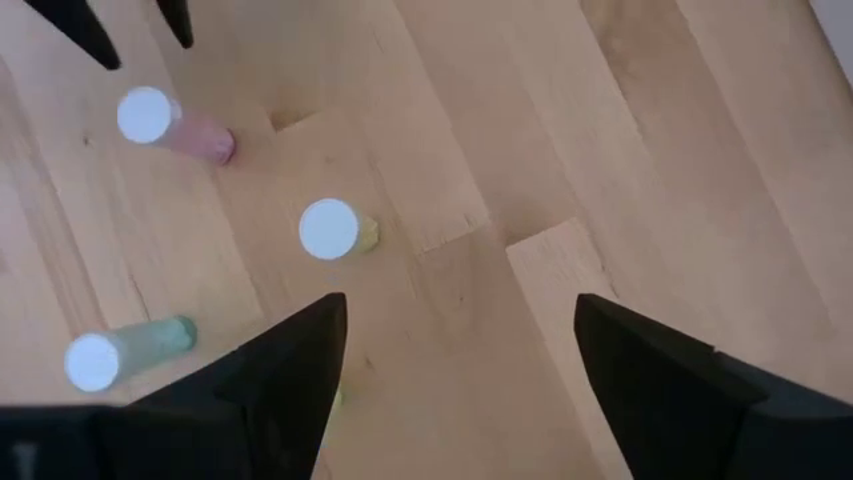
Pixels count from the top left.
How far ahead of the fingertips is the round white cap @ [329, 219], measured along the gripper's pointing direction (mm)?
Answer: 81 millimetres.
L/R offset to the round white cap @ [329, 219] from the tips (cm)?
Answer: Looks like 5.1 centimetres left.
